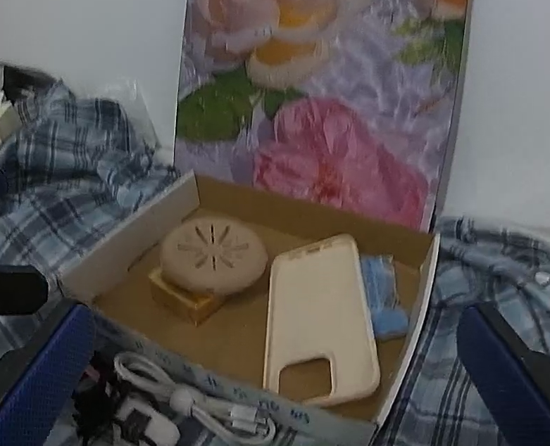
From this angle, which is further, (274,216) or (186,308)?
(274,216)

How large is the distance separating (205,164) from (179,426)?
30.1cm

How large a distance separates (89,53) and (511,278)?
1.991ft

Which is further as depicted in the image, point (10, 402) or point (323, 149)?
point (323, 149)

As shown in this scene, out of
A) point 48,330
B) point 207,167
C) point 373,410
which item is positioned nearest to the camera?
point 48,330

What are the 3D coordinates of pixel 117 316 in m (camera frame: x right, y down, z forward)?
(-0.121, 0.075, 0.317)

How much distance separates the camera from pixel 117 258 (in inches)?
13.57

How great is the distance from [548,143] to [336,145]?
21.9cm

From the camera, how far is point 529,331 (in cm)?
25.8

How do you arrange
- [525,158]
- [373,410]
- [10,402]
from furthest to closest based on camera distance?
1. [525,158]
2. [373,410]
3. [10,402]

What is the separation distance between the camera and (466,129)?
0.40 meters

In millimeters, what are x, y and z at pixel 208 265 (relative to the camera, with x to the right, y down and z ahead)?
(-48, 31, 314)

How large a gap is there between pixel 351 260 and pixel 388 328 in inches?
2.60

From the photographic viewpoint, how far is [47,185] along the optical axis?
45.8cm

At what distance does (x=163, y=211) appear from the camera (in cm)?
38.8

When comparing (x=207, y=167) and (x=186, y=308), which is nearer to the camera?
(x=186, y=308)

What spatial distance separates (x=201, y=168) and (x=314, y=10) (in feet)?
0.70

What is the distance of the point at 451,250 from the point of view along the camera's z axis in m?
0.34

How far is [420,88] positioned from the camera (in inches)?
13.59

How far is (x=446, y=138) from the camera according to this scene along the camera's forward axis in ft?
1.14

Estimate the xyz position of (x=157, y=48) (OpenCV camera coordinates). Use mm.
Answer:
(-153, -224, 513)

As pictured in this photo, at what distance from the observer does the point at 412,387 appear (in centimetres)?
26.2

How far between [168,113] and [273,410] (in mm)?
434
